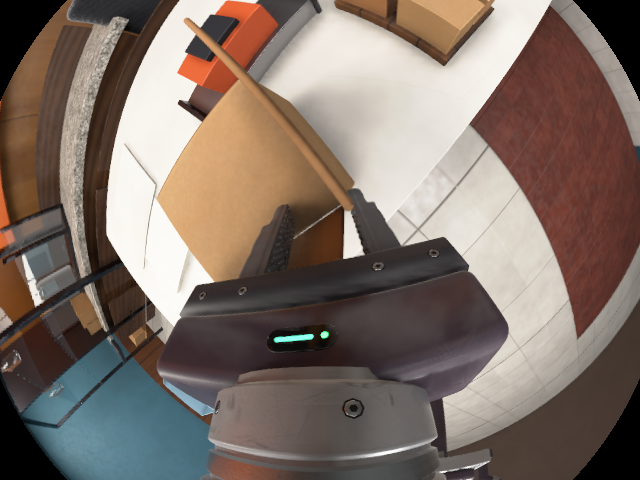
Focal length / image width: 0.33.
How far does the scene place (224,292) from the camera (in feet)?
0.249

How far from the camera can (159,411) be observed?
1592 millimetres

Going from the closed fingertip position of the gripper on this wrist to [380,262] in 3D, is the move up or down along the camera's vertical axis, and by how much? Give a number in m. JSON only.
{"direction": "down", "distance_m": 0.035}

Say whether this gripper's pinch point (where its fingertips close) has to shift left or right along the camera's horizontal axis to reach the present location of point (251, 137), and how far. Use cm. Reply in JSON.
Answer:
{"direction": "left", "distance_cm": 6.3}

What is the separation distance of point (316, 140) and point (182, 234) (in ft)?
0.677

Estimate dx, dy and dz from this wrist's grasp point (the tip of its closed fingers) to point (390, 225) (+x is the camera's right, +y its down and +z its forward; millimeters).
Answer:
(356, -46, 836)

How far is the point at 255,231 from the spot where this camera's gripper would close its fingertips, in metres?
0.071

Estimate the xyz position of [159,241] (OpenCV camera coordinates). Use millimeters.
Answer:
(-410, 4, 428)

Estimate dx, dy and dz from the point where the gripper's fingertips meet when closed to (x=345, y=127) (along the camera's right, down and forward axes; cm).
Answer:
(3.6, -13.1, 8.2)

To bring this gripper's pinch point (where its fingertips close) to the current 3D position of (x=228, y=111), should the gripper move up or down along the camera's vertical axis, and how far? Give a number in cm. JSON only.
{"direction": "up", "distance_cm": 9.7}

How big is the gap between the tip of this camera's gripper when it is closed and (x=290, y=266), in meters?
0.063

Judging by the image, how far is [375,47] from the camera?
0.686 feet

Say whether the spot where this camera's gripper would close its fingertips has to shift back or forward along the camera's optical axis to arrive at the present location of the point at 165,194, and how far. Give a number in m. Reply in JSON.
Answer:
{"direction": "forward", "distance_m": 0.033}

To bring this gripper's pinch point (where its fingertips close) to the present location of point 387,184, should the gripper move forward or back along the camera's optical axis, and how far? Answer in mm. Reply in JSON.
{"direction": "forward", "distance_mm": 95}

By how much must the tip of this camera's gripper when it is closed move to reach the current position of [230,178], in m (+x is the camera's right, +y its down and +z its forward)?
(-0.089, -0.033, 0.006)

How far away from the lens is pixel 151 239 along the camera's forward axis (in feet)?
1.438

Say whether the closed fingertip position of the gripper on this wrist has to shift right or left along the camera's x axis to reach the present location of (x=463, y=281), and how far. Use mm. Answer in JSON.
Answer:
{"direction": "right", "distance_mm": 42}

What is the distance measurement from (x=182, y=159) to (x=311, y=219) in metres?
0.168

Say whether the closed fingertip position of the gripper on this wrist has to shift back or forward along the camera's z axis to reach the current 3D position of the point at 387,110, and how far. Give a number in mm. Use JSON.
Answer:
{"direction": "forward", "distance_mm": 59}

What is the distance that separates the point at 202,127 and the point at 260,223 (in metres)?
0.123
